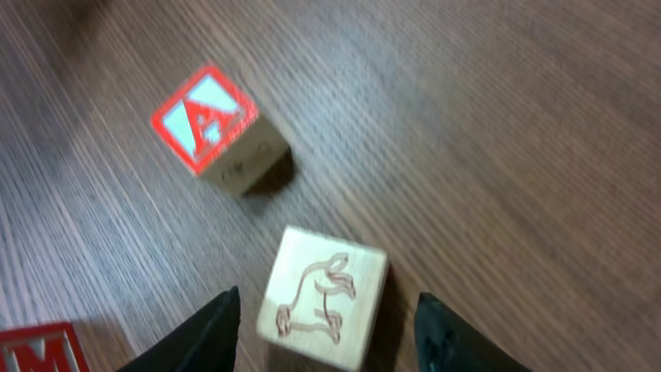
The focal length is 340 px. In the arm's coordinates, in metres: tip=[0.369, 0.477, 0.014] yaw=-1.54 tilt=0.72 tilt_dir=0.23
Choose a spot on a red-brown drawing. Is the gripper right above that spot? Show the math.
Red-brown drawing: at (332, 267)
Where the gripper would land: (326, 307)
Gap right in the picture ≈ 0.002 m
Gap up in the picture ≈ 0.011 m
Picture right, in the arm's axes = (cos(yaw), sin(yaw)) = (cos(-1.54), sin(-1.54)) = (0.031, -1.000)
Picture up, in the arm's axes = (-sin(yaw), cos(yaw)) = (1.000, 0.031)
Move = gap right · picture right + gap up · picture up = 0.002 · (0.031, -1.000) + 0.011 · (1.000, 0.031) = (0.011, -0.002) m
New position = tip + move = (0.369, 0.477) + (0.011, -0.002) = (0.380, 0.475) m
Distance to move = √(0.011² + (-0.002)²) = 0.011 m
Lined up (within 0.02 m)? 0.011 < 0.02, so yes
